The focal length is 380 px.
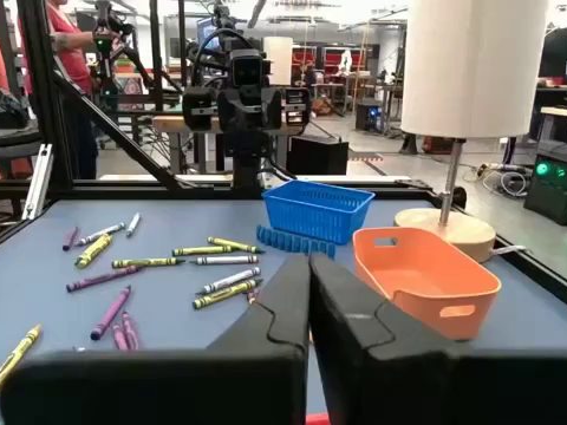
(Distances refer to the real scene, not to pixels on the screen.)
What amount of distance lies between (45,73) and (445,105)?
2.089 feet

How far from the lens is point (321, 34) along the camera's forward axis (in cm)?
433.0

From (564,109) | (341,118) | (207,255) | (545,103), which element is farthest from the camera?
(341,118)

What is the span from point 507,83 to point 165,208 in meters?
0.549

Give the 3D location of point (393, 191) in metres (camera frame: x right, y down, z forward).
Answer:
(0.221, -0.042, 0.784)

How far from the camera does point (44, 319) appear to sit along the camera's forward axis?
14.67 inches

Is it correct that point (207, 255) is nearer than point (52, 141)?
Yes

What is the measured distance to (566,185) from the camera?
301.6cm

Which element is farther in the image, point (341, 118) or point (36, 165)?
point (341, 118)

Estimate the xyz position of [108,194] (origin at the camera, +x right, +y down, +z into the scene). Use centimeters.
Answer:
(-34.1, -3.5, 73.2)

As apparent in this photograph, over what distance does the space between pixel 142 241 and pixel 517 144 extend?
472.9 centimetres

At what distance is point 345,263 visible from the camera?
516 mm

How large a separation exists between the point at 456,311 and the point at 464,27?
306mm

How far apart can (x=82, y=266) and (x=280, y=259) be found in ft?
0.830

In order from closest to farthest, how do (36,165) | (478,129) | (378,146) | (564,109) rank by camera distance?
(478,129) → (36,165) → (564,109) → (378,146)

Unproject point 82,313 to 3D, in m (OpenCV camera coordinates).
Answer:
(-0.207, 0.104, 0.386)

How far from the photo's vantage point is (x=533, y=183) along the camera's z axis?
332.1 cm

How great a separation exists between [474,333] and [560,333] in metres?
0.099

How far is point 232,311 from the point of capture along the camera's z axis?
40.3 cm

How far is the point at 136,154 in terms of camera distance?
0.727m

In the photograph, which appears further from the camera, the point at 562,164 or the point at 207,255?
the point at 562,164

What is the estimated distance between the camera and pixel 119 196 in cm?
73.3

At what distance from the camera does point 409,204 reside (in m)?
0.758
